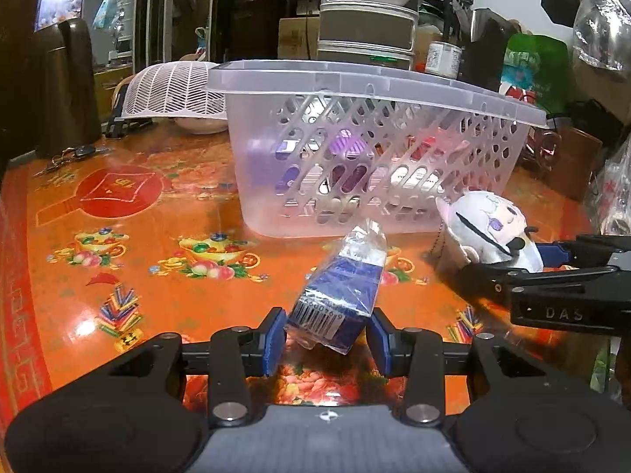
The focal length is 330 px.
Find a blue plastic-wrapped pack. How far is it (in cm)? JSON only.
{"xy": [341, 289], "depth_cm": 14.2}
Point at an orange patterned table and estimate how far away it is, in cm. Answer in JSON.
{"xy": [107, 280], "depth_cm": 20.0}
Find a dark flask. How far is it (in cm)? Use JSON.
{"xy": [70, 83], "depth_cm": 39.6}
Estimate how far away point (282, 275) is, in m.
0.23
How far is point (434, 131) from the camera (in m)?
0.22
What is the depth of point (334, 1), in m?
0.59
